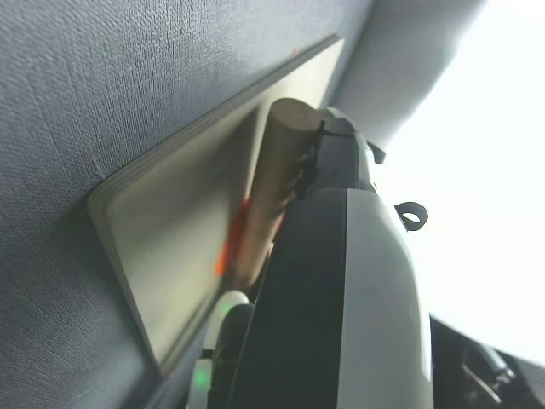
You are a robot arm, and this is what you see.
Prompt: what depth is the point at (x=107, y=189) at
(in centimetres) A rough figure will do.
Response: 8cm

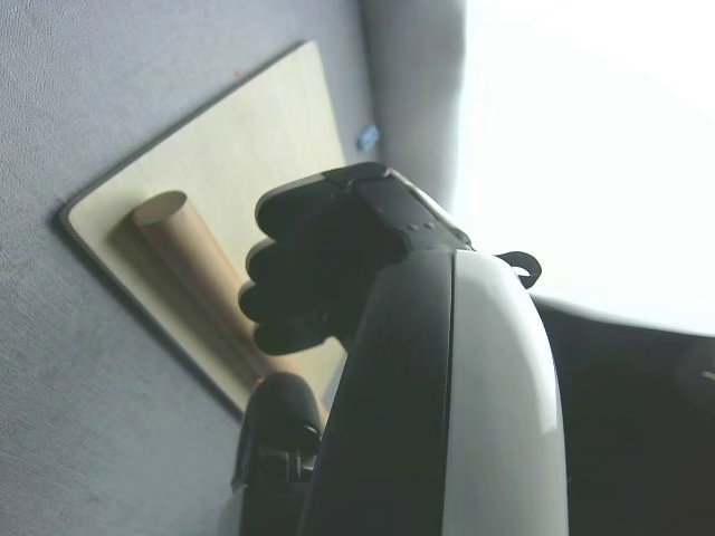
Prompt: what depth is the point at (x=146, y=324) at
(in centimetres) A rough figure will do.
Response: 17cm

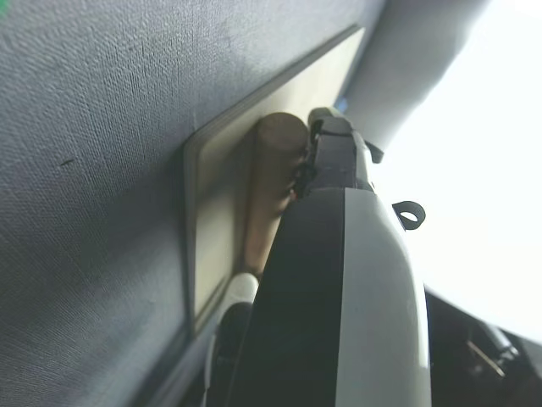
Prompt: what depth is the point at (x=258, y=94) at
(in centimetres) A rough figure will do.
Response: 15cm

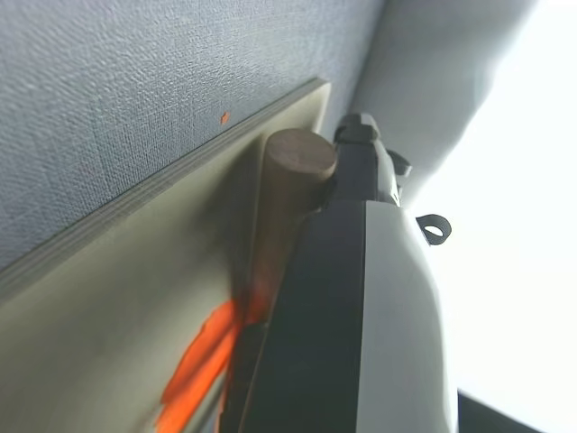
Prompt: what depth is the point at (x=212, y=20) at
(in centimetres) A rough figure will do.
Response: 7cm

